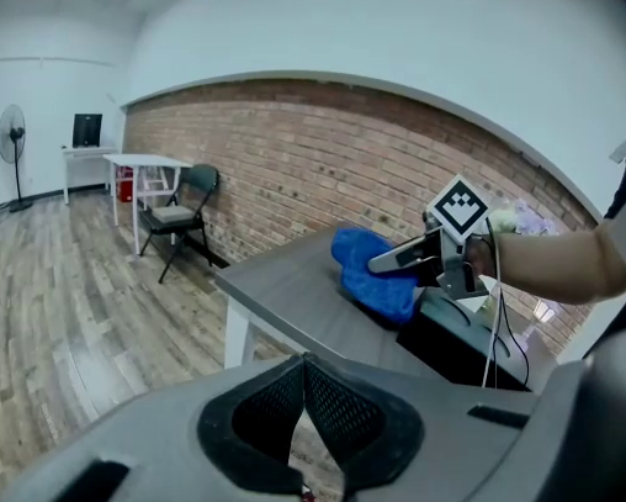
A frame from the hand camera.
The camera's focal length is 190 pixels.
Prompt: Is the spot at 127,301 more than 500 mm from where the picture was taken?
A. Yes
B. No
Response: A. Yes

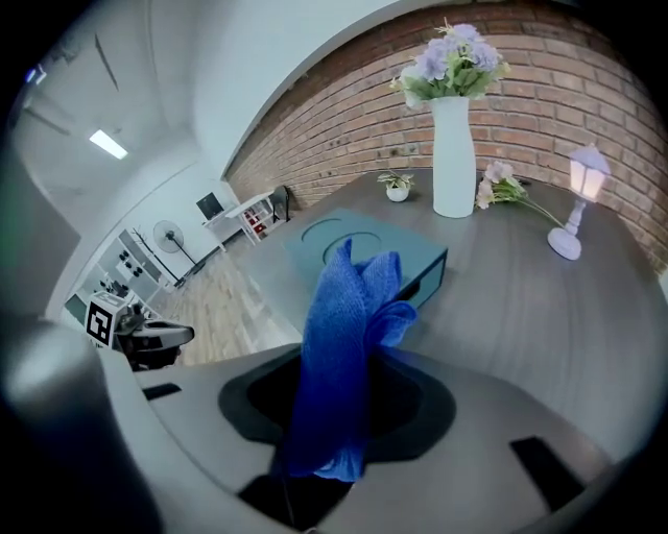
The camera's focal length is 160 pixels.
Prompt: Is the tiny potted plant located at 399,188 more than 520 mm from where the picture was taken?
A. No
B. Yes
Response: A. No

